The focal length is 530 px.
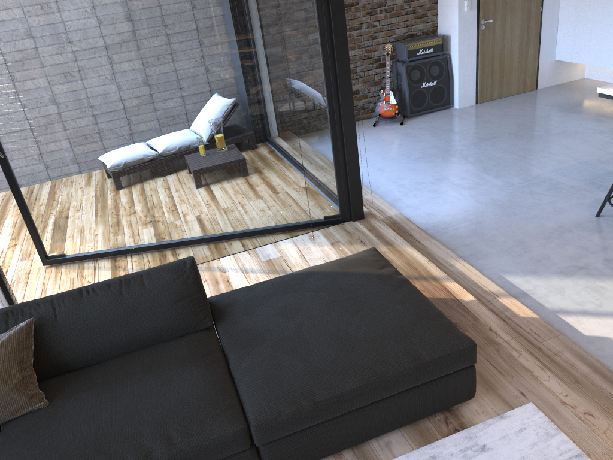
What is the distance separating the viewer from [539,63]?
727 cm

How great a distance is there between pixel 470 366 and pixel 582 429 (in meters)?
0.50

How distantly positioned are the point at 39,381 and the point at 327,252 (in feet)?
6.62

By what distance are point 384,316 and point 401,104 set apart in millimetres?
5194

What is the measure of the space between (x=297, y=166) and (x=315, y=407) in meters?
2.24

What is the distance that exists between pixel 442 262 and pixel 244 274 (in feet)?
4.48

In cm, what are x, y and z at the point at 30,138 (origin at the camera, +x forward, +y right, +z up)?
(378, -196, 71)

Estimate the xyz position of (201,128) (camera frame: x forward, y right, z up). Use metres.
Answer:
(3.80, -0.75, 0.79)

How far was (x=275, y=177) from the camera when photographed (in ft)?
13.1

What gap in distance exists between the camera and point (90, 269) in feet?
13.5

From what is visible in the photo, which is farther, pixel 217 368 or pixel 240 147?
pixel 240 147

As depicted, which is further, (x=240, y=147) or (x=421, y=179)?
(x=421, y=179)

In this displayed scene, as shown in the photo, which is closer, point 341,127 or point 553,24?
point 341,127

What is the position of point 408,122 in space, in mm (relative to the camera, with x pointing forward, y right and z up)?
(6891, 1325, 1501)

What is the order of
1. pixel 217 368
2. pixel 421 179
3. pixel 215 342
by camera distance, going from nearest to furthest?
pixel 217 368 → pixel 215 342 → pixel 421 179

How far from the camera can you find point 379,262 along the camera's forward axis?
2.88 meters

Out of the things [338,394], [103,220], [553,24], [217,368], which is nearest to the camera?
[338,394]

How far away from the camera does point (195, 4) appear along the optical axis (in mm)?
3426

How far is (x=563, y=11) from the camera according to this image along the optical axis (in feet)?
22.9

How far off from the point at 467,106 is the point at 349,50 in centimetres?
177

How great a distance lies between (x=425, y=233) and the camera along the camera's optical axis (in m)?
4.04

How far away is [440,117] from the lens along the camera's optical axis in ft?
22.7

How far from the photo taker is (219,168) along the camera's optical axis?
395 centimetres
